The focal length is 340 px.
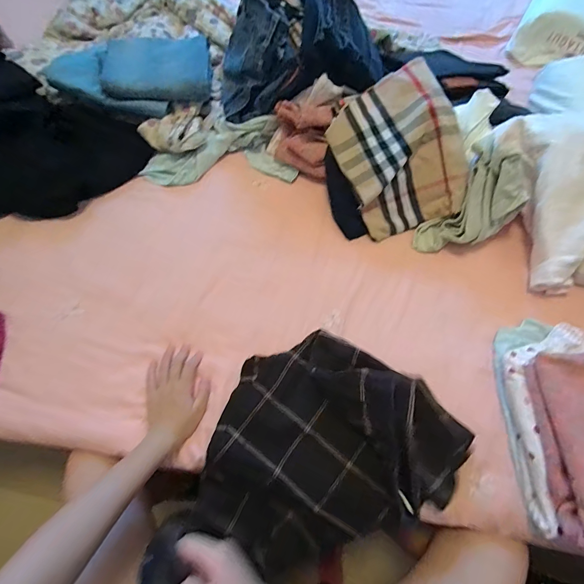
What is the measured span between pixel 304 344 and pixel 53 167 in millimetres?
678

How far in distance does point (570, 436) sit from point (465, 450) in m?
0.12

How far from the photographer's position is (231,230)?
673 mm

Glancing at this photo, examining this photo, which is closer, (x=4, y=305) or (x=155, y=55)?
(x=4, y=305)

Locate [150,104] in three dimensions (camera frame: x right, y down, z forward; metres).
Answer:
(-0.317, -0.418, 0.752)

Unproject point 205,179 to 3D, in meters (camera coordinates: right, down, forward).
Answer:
(-0.190, -0.246, 0.738)

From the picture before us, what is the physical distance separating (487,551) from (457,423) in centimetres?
16.8

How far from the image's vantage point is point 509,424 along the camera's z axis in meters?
0.49

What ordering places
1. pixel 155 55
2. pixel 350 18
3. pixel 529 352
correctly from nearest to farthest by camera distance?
1. pixel 529 352
2. pixel 350 18
3. pixel 155 55

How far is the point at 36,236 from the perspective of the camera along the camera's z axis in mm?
668

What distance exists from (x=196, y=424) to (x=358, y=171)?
53.1 cm

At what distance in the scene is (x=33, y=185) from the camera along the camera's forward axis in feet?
2.36

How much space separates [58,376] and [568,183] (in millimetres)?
927

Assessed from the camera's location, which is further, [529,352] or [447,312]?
[447,312]

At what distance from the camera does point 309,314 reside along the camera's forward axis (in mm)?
591

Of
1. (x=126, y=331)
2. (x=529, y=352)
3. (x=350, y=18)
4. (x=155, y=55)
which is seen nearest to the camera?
(x=529, y=352)

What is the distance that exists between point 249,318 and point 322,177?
345 millimetres

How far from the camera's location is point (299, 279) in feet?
2.06

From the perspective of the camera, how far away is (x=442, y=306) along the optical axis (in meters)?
0.60

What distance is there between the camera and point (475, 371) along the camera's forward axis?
21.04 inches

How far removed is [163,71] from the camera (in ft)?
2.46

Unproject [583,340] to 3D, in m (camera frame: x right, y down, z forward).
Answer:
(0.466, 0.078, 0.538)

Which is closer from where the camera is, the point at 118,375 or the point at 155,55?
the point at 118,375
